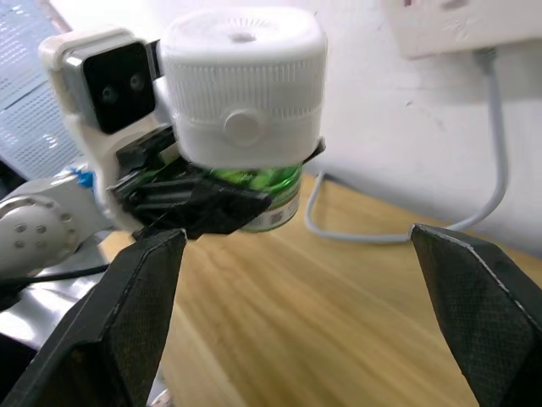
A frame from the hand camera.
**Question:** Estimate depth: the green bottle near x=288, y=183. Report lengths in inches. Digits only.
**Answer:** 5.2

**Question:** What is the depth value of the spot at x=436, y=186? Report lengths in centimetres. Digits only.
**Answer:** 32.3

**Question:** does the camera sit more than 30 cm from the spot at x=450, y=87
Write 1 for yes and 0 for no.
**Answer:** 0

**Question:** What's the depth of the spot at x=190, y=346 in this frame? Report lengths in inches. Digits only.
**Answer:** 12.7

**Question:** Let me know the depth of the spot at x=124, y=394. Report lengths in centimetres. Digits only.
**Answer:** 6.2

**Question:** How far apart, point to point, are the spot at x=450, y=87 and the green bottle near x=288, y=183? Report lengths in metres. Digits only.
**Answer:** 0.176

